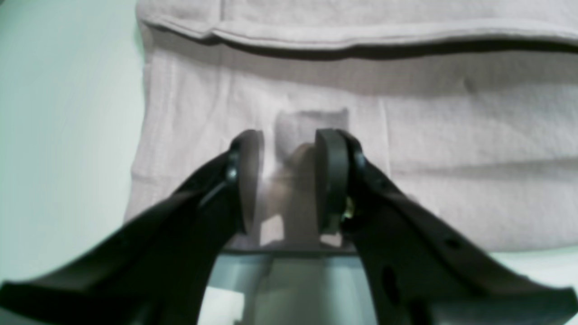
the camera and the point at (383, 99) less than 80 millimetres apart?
No.
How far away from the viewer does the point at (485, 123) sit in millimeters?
128 millimetres.
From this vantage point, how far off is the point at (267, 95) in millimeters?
139 millimetres.
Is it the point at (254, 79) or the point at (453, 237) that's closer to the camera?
The point at (453, 237).
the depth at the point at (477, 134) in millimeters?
128 millimetres.
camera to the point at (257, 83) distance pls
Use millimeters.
141 millimetres.
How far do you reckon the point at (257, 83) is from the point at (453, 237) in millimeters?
119 millimetres.
